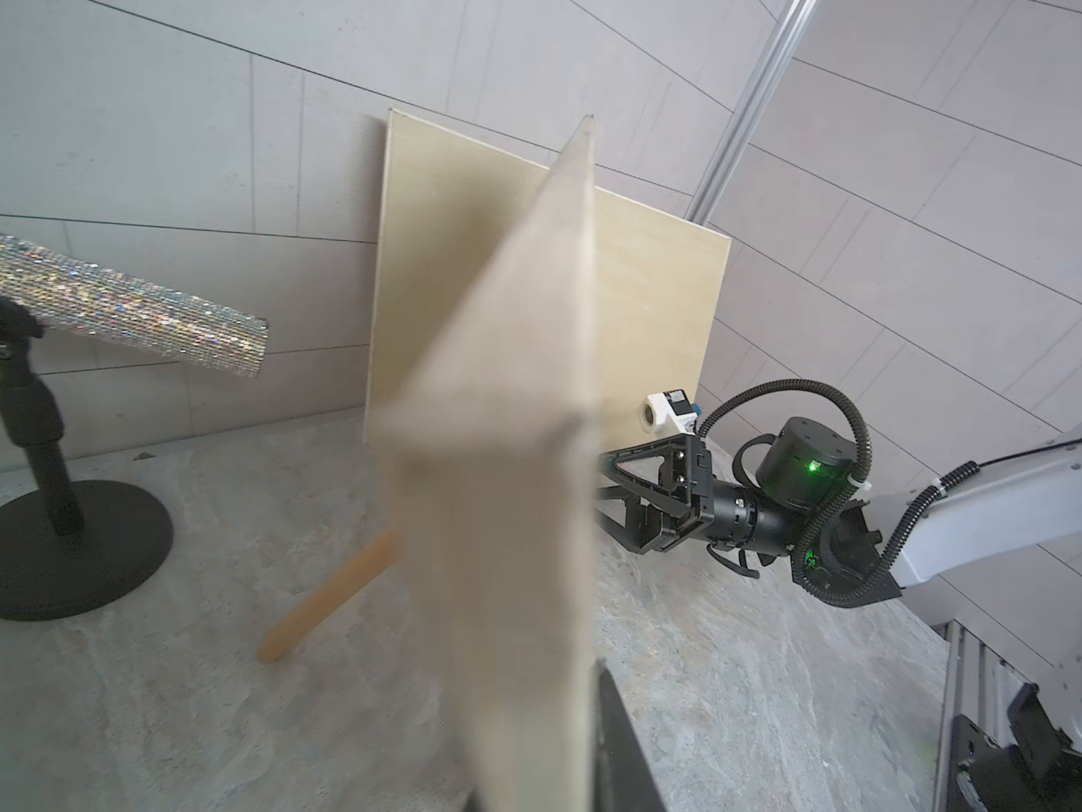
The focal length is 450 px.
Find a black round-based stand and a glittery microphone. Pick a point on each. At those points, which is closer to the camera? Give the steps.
Black round-based stand: pixel (29, 573), depth ≈ 31.2 cm
Glittery microphone: pixel (78, 297), depth ≈ 23.5 cm
Compare the depths: 23.5 < 31.2
Answer: glittery microphone
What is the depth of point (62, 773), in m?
0.260
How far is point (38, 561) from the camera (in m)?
0.319
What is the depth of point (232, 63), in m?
0.333
